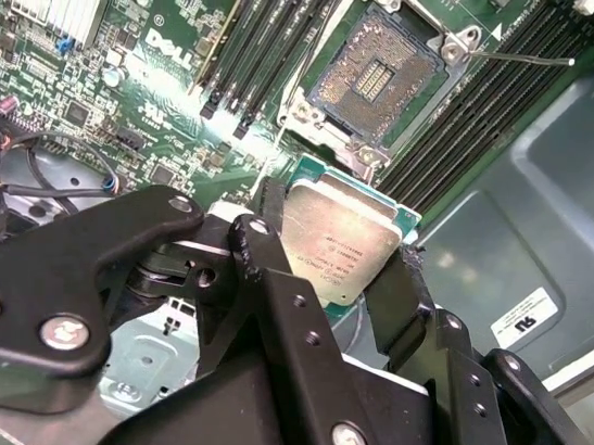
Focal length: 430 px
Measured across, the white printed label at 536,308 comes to 1.3 cm.
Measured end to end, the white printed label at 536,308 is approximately 2.9 cm.
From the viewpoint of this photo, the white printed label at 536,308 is 18.8 cm away.
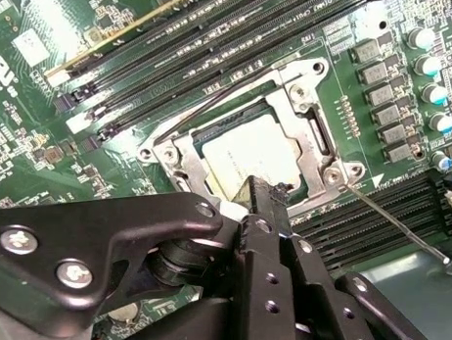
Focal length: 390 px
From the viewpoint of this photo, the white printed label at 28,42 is 17.6 cm away.
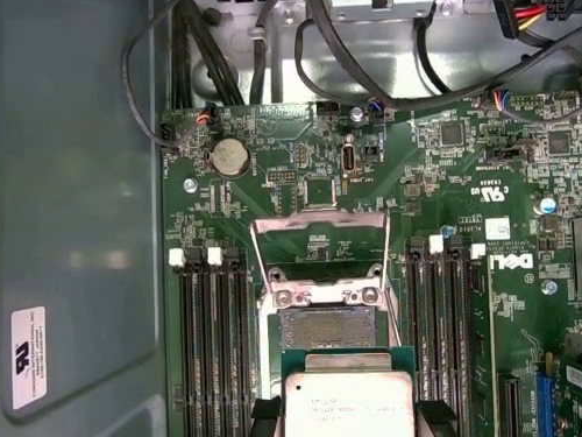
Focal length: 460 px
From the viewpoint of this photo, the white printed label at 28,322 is 14.8 cm away.
